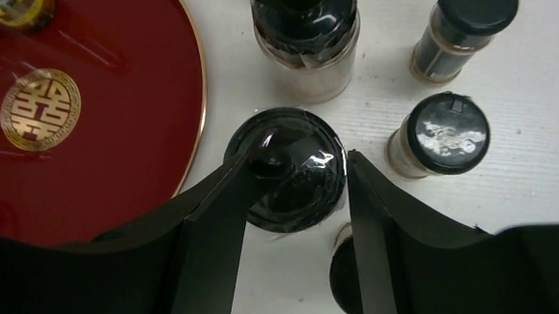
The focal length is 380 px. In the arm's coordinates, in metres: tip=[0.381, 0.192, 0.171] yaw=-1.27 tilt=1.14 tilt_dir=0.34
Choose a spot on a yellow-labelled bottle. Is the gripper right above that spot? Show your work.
Yellow-labelled bottle: pixel (26, 5)
Spot straight below the gripper: (306, 171)
Gap right in the image ≈ -0.233 m
Gap up in the image ≈ 0.147 m
Image right, in the arm's axes = (cos(yaw), sin(yaw)) = (cos(-1.27), sin(-1.27)) = (0.296, -0.955)
Image up, in the arm's axes = (-sin(yaw), cos(yaw)) = (0.955, 0.296)
Move = gap right × image right + gap up × image up = -0.233 × (0.296, -0.955) + 0.147 × (0.955, 0.296) = (0.071, 0.266) m
Goal = tip + move = (0.381, 0.192) + (0.071, 0.266) = (0.452, 0.458) m
Length of the move = √(0.071² + 0.266²) = 0.275 m
Lined up (within 0.02 m)? 0.275 ≥ 0.02, so no
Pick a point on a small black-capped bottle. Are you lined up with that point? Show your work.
Small black-capped bottle: pixel (303, 3)
Spot straight below the gripper: (306, 171)
Gap right in the image ≈ 0.002 m
Gap up in the image ≈ 0.079 m
Image right, in the arm's axes = (cos(yaw), sin(yaw)) = (cos(-1.27), sin(-1.27)) = (0.296, -0.955)
Image up, in the arm's axes = (-sin(yaw), cos(yaw)) = (0.955, 0.296)
Move = gap right × image right + gap up × image up = 0.002 × (0.296, -0.955) + 0.079 × (0.955, 0.296) = (0.076, 0.021) m
Goal = tip + move = (0.381, 0.192) + (0.076, 0.021) = (0.457, 0.213) m
Length of the move = √(0.076² + 0.021²) = 0.079 m
Lined up (within 0.02 m)? 0.079 ≥ 0.02, so no
